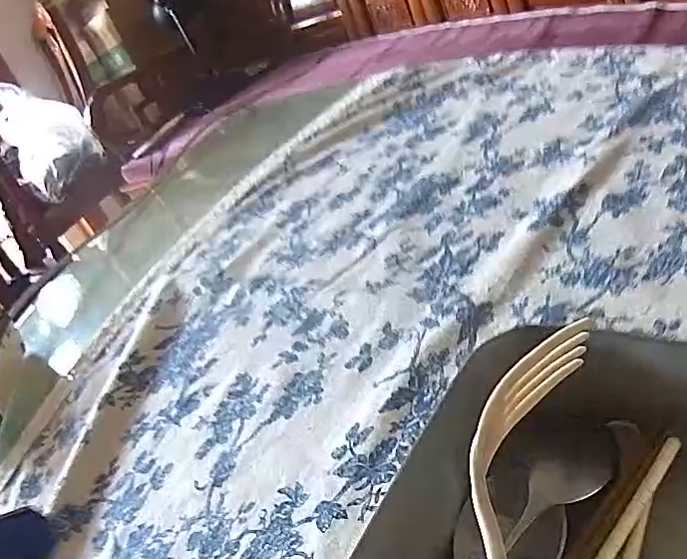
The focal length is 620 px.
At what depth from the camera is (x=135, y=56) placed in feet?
5.62

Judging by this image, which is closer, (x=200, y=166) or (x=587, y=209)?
(x=587, y=209)

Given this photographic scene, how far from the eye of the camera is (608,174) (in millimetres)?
367

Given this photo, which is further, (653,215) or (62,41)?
(62,41)

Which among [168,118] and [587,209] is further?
[168,118]

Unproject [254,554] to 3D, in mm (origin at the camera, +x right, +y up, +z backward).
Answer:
(-45, -121, -260)

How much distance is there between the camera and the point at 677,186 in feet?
1.08

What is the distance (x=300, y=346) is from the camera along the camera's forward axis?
0.36 m

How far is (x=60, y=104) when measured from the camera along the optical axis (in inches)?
68.89

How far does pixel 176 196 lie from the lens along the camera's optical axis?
2.441 feet

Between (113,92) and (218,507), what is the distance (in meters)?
1.61

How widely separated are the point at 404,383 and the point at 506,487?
98mm

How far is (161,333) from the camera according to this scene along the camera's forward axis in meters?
0.47

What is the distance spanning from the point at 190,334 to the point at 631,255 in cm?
30.5

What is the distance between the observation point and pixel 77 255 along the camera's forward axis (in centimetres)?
79.7

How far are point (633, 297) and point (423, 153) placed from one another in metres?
0.27

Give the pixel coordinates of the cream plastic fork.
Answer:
[482,458]

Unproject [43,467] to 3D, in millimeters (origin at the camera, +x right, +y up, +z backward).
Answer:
(-237, -124, -418)
